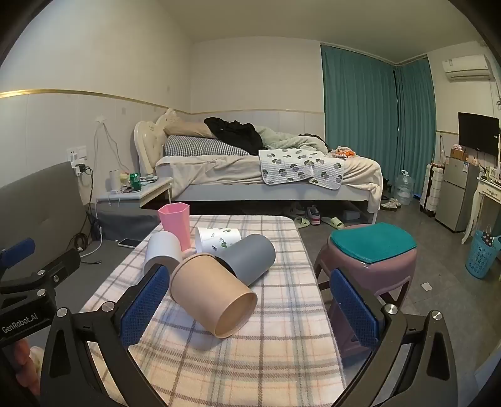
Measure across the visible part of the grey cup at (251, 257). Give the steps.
Real size ≈ 6.8 cm
Endpoints: (236, 242), (265, 271)
Size in the image = √((265 − 236)² + (271 − 242)²) = 41 px
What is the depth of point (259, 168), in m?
1.456
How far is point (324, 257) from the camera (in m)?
0.534
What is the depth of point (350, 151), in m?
1.628
